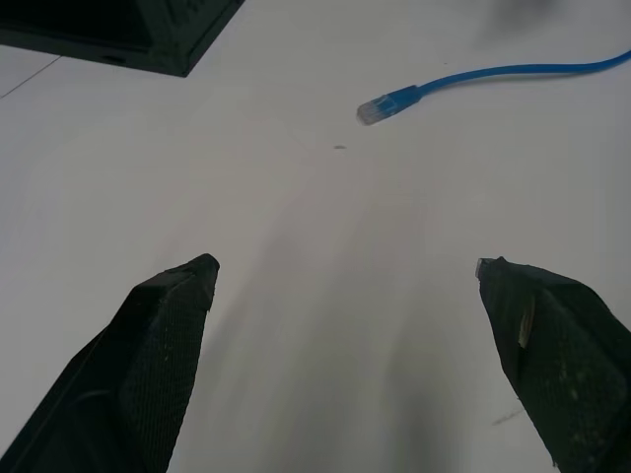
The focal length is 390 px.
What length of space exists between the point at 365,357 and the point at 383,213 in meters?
0.075

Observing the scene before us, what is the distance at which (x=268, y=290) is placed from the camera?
180 mm

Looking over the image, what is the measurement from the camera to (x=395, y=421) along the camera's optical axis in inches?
5.80

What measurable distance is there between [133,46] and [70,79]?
56 mm

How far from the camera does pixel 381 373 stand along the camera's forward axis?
15.8 centimetres

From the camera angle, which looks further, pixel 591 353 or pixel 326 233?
pixel 326 233

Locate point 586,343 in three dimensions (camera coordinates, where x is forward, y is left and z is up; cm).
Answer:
(6.2, -4.4, -1.7)

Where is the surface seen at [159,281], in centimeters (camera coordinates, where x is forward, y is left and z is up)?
(8.0, 3.2, -0.9)

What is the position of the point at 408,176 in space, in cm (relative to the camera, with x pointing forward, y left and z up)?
(21.3, -5.1, 3.3)

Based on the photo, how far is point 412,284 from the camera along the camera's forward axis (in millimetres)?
178

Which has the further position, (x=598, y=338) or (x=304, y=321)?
(x=304, y=321)

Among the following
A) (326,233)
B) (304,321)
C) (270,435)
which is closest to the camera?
(270,435)

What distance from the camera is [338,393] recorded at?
15.5cm

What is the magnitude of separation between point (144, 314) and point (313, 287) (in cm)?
11.6

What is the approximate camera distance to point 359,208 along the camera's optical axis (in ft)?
0.667

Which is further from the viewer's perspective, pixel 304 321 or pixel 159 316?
pixel 304 321

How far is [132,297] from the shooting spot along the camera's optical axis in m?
0.073

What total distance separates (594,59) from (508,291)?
0.257m

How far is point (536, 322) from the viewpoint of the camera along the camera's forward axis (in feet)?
0.243

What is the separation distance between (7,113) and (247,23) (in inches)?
7.01

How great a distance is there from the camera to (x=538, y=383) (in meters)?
0.074

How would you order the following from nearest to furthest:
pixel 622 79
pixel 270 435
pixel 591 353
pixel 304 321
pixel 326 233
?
pixel 591 353, pixel 270 435, pixel 304 321, pixel 326 233, pixel 622 79

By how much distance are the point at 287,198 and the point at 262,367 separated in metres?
0.088
